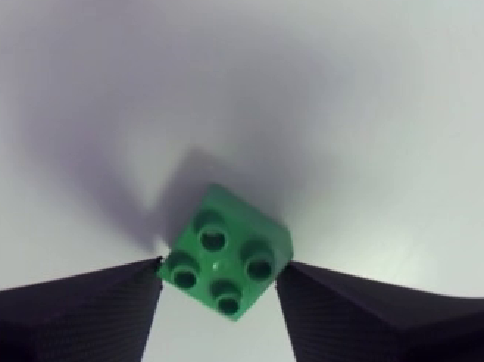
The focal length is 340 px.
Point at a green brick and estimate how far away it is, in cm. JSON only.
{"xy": [231, 249], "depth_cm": 11.5}
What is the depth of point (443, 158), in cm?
10.1
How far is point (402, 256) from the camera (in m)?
0.11
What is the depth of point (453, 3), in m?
0.09
